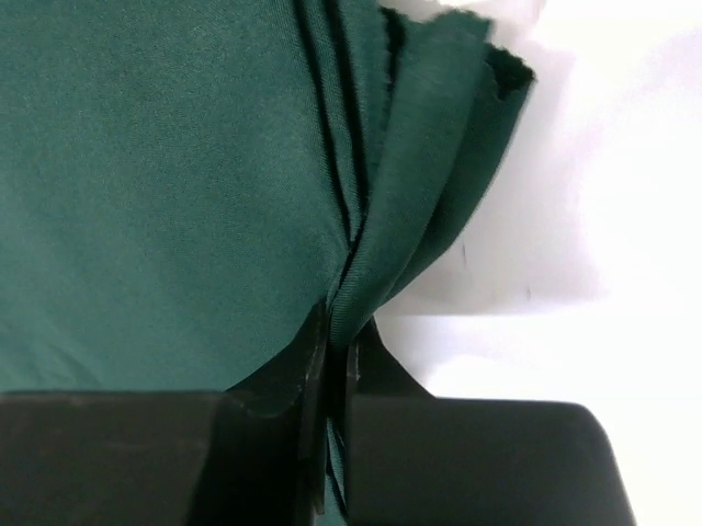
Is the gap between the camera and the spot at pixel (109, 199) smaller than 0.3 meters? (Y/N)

Y

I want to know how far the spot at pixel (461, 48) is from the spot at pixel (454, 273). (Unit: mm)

roughly 61 millimeters

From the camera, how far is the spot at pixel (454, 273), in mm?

roughly 127 millimeters

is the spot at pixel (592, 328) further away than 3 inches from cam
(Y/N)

Y

